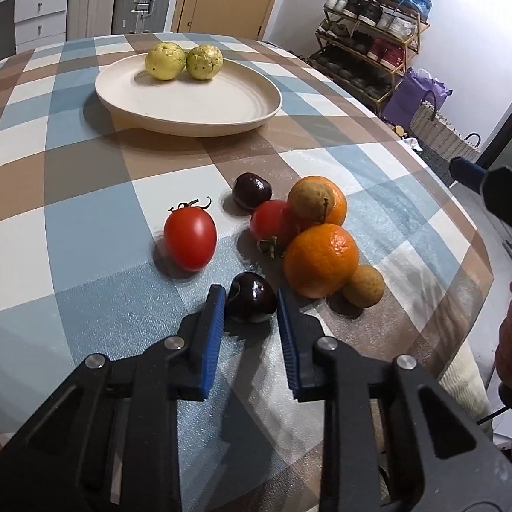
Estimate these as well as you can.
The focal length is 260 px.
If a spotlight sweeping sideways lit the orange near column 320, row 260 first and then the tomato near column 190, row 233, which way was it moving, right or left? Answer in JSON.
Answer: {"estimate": "left"}
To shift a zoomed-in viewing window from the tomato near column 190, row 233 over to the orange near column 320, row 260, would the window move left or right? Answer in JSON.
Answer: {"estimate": "right"}
